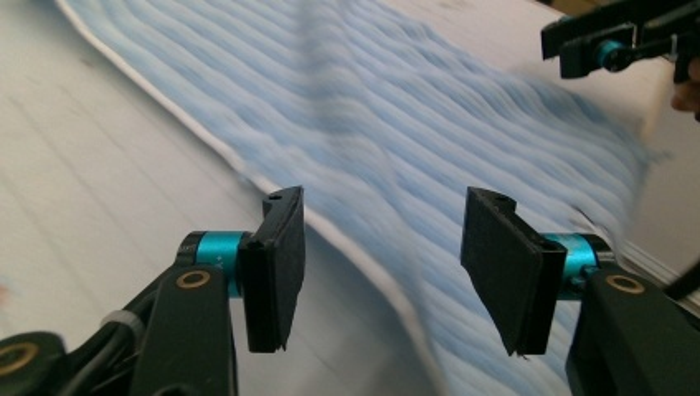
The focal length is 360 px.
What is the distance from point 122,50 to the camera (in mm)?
207

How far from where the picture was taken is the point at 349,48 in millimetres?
265

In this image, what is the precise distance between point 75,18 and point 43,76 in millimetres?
65

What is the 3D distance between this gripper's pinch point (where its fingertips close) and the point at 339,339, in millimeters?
44

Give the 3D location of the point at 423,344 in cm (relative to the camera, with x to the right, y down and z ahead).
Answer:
(2.6, 5.0, 12.1)

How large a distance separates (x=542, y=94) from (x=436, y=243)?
0.19m

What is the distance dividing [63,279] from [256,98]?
0.409ft

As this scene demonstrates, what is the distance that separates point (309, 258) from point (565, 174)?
0.17 metres

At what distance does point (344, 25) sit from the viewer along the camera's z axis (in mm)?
293

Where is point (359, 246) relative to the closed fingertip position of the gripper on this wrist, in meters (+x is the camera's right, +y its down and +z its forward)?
(-0.007, 0.013, 0.030)

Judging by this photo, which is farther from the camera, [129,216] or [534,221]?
[534,221]

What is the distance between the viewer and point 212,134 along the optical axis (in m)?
0.17

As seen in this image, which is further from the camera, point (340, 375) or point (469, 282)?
point (469, 282)

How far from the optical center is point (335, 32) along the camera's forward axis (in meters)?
0.28

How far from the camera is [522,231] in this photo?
0.251 feet

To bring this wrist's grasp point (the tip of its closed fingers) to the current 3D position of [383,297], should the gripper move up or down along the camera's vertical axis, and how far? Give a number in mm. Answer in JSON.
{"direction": "down", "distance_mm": 31}

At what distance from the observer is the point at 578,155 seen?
9.27 inches

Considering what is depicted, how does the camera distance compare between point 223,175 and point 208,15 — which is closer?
point 223,175

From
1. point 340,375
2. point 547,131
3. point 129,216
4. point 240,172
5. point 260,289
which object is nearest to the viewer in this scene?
point 260,289

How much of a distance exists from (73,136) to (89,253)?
0.215 ft

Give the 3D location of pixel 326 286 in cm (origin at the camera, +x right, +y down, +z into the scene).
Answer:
(-0.8, 3.3, 13.3)

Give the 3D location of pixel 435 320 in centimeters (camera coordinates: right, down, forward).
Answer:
(3.2, 4.6, 13.1)

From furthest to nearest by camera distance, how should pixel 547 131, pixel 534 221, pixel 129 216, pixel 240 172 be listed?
1. pixel 547 131
2. pixel 534 221
3. pixel 240 172
4. pixel 129 216

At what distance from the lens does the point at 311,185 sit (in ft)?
0.52

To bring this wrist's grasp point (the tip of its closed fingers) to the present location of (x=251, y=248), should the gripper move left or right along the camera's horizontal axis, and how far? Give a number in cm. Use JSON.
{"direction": "left", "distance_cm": 3.0}

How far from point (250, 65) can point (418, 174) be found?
0.13 m

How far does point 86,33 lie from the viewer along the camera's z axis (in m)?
0.21
